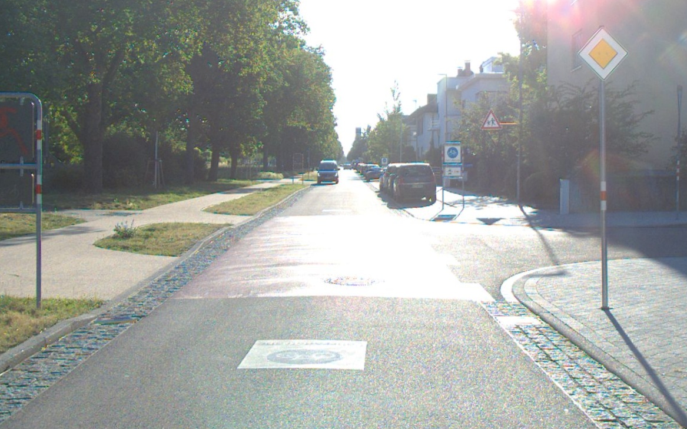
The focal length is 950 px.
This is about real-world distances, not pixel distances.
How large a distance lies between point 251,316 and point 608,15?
28696 millimetres

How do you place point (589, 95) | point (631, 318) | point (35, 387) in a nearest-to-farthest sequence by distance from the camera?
1. point (35, 387)
2. point (631, 318)
3. point (589, 95)

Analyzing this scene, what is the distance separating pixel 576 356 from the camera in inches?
324

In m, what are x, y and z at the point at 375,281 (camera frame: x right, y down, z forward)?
(0.45, 0.87, 13.11)

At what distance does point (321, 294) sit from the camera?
11861 mm

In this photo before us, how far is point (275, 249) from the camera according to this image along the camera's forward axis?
17691 millimetres

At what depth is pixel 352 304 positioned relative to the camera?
11029 mm

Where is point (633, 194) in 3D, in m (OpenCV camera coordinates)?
(8.61, -0.56, 27.84)

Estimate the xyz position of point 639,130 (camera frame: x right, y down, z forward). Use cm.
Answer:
(1125, -302, 3551)

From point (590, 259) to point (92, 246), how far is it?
351 inches

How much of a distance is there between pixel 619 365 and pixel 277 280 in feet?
20.7

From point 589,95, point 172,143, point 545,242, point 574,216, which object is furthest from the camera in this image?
point 172,143

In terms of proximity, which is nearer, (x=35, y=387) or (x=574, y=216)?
(x=35, y=387)

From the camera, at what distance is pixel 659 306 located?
413 inches

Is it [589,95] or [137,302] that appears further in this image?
[589,95]

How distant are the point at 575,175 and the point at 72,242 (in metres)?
20.3

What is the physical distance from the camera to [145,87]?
43.2 meters

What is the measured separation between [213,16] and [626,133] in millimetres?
15041

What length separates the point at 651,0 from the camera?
35.3 meters

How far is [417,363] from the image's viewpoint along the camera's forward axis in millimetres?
7760

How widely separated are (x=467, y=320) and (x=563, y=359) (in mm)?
2043

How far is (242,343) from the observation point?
28.1ft

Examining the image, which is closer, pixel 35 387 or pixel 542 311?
pixel 35 387
